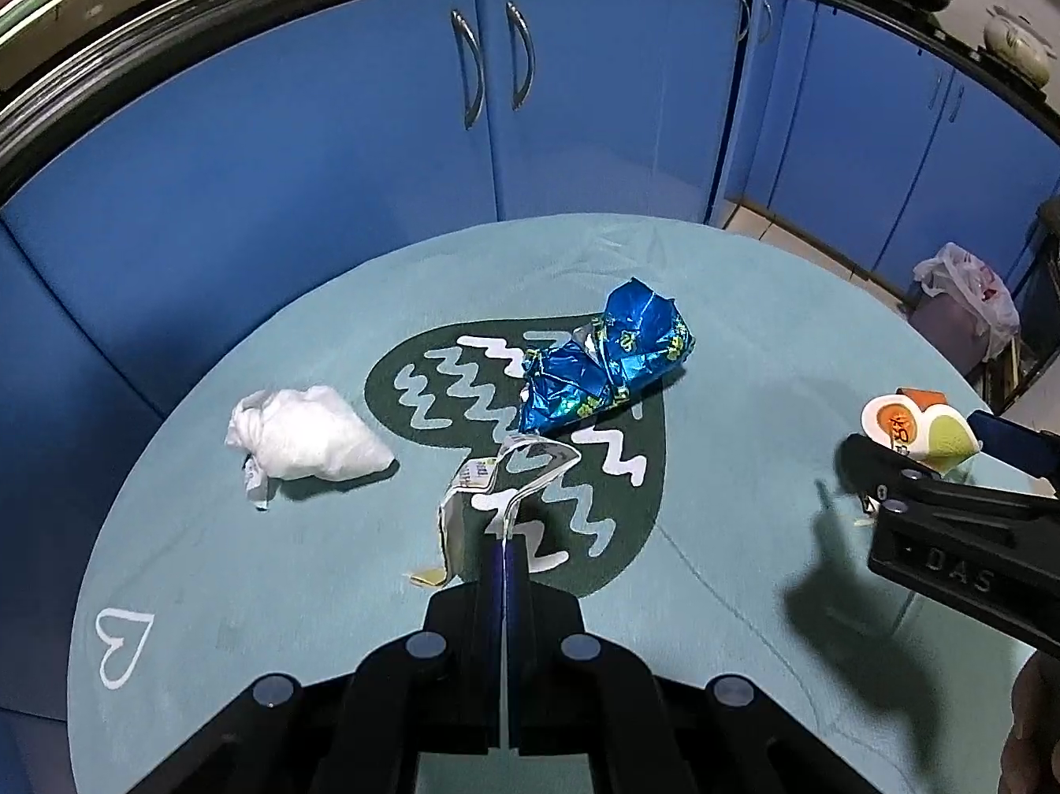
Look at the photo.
- Were the wrist camera rolled upside down about its lens axis, would the white tissue wad show up to the right or left of the wrapper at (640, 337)?
= right
- If only the right half of the picture were blacked out, would the white tissue wad be mostly blacked out too?
= no
